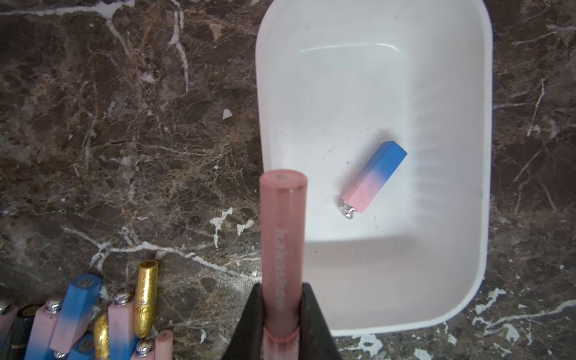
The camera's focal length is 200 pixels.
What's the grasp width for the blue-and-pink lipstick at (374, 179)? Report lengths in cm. 2.5 centimeters
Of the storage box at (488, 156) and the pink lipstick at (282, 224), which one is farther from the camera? the storage box
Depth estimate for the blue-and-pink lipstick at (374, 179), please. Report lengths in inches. 7.5 inches
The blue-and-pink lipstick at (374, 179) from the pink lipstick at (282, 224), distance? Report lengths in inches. 6.0 inches
